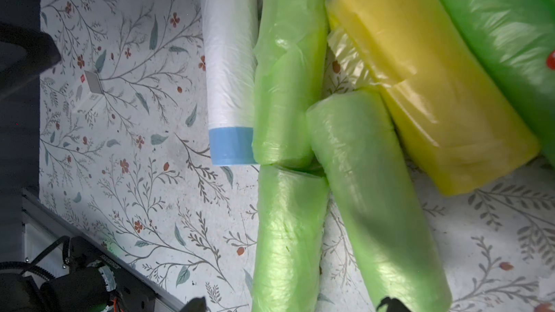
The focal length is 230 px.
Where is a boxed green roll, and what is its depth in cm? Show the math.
Location: (356, 147)
Edges: (343, 222), (416, 195)
Size in the image = sqrt((416 - 343)^2 + (222 - 195)^2) = 78 px
Actual size: about 4.5 cm
Distance from the camera = focal length * actual size / size in the image = 230 * 4.5 / 78 = 13.3 cm
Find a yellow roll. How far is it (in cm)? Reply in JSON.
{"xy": [395, 41], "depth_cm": 12.4}
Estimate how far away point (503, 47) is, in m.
0.114
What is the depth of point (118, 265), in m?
0.331
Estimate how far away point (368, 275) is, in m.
0.146
